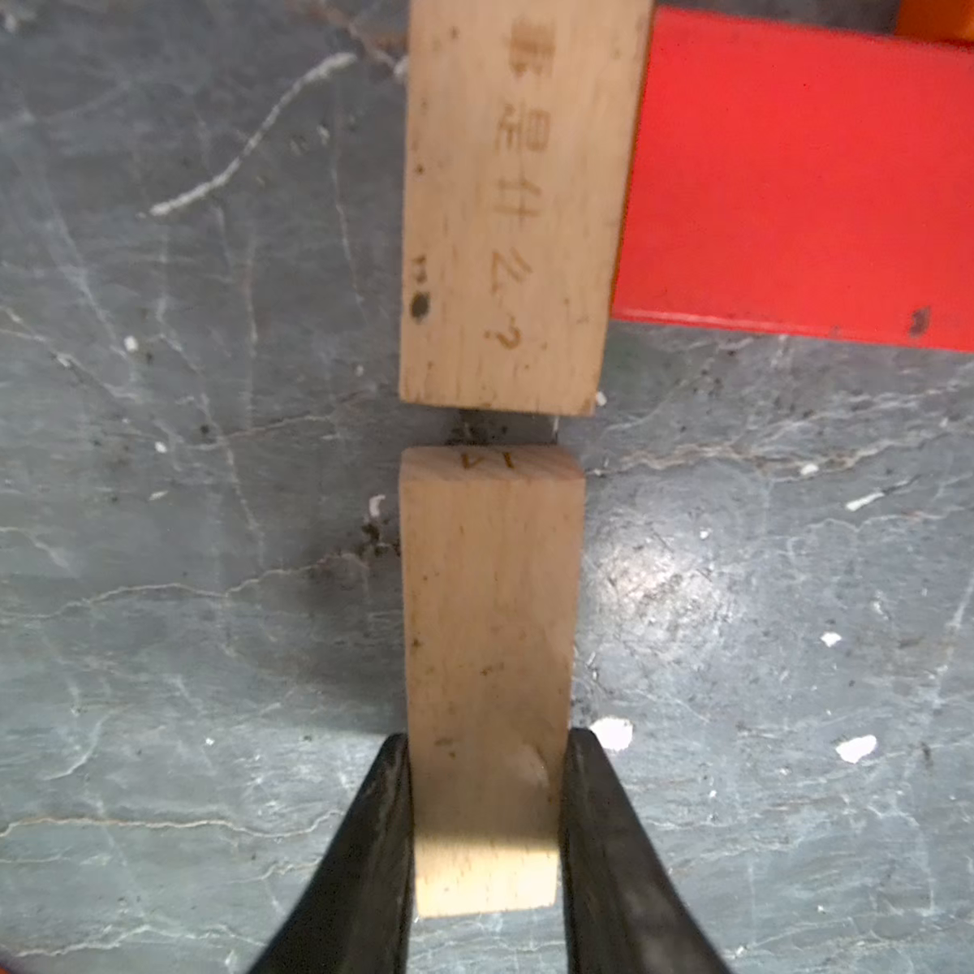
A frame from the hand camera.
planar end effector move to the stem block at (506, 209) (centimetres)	0.2 to the right, 8.4 up
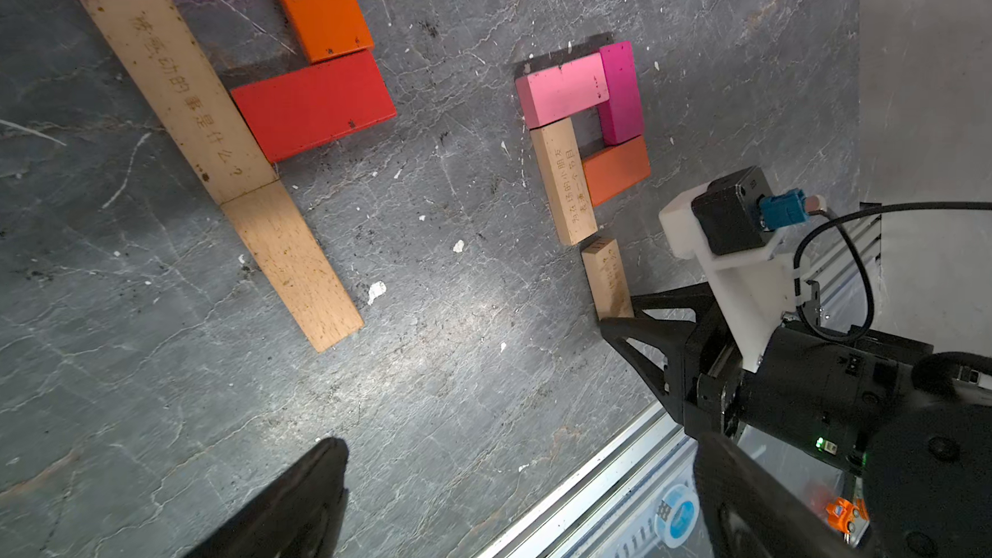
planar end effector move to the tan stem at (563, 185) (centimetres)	2.6 to the right, 1.3 up
